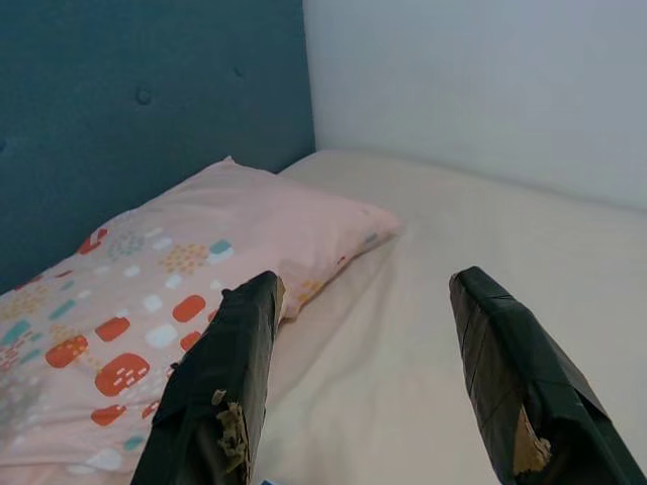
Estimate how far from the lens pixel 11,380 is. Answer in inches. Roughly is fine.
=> 15
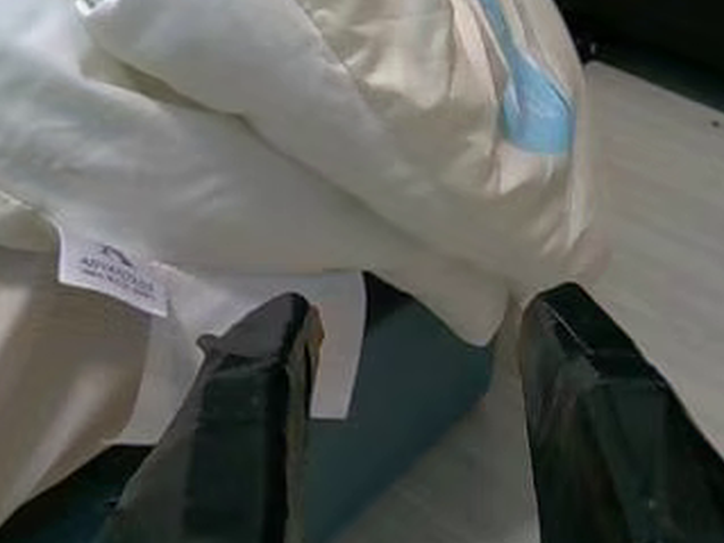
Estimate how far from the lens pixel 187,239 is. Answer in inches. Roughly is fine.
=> 13
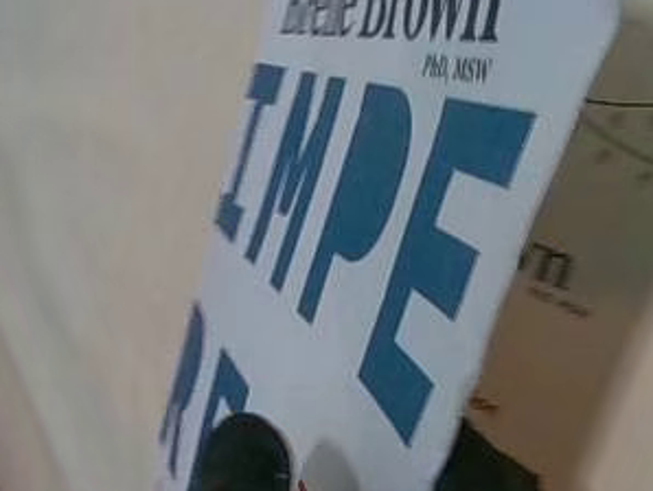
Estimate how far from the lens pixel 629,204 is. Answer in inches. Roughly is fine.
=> 5
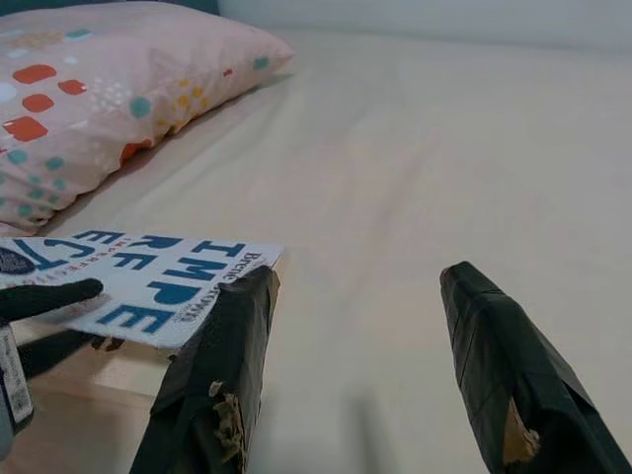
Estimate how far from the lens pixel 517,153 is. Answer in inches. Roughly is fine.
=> 17
